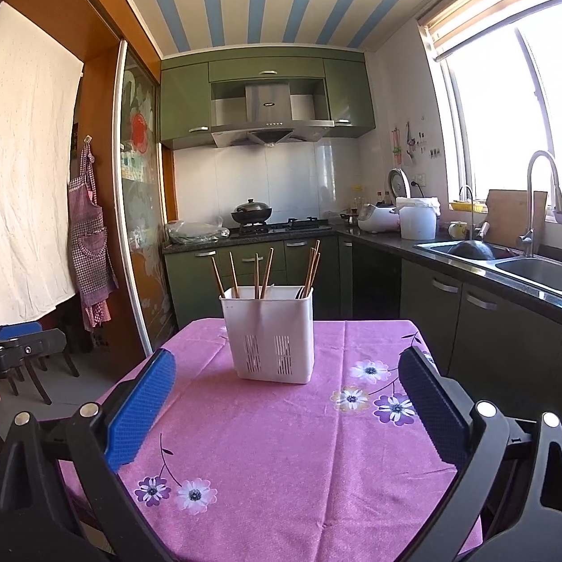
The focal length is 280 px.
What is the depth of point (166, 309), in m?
1.845
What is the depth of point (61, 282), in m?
1.051
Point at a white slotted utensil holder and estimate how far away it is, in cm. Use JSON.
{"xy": [269, 334], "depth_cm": 42.2}
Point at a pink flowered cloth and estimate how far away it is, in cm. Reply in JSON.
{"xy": [287, 450], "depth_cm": 29.7}
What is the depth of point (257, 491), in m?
0.236
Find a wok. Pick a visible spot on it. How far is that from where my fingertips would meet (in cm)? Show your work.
Where the fingertips would meet: pixel (286, 351), depth ~ 12.9 cm
Wok: pixel (252, 214), depth ~ 202.4 cm
Forward = object depth - fingertip depth = 202.4 - 12.9 = 189.5 cm
Right of the fingertips ~ -23.9 cm
Down from the fingertips ~ -50.0 cm
Distance = sqrt(forward**2 + right**2 + down**2) = sqrt(189.5**2 + (-23.9)**2 + (-50.0)**2) = 197.4 cm
